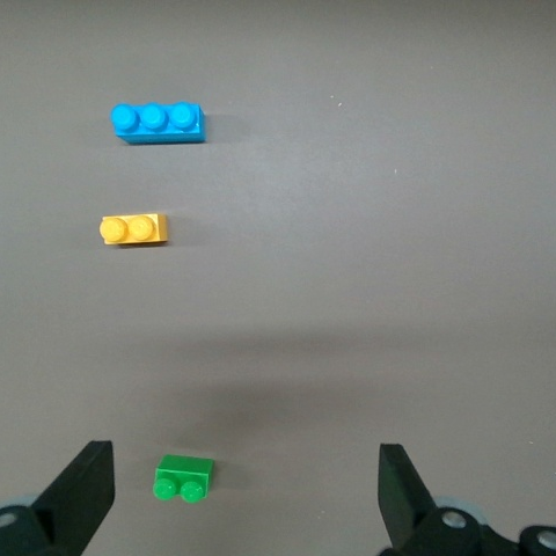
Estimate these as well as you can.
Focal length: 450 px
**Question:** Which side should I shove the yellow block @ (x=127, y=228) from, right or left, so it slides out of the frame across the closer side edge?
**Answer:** Right.

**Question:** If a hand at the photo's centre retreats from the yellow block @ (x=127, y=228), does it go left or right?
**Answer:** Right.

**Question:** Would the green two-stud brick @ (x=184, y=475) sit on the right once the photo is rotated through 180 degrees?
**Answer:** Yes.

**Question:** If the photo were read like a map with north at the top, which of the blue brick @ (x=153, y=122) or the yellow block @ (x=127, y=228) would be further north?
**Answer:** The blue brick.

